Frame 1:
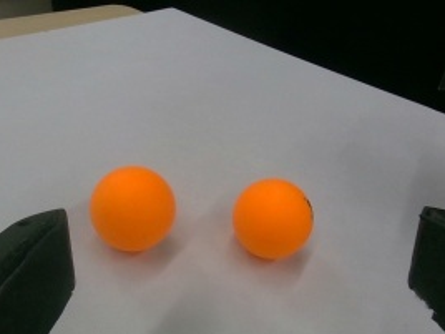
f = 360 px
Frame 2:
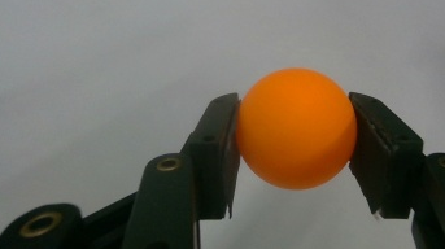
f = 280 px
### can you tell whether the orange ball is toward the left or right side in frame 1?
left

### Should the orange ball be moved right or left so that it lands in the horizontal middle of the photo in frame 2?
left

